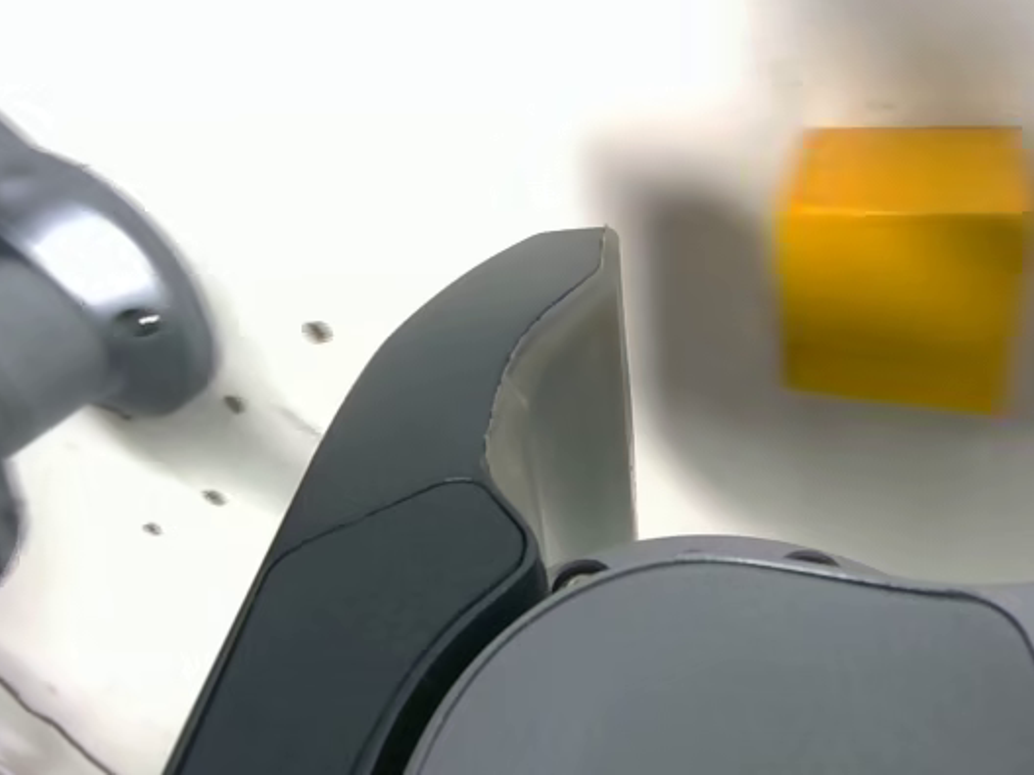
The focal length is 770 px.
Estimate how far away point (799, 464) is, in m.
0.208
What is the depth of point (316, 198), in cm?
21.8
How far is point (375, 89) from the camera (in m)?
0.192
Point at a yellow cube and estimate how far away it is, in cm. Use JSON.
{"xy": [909, 226], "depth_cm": 12.2}
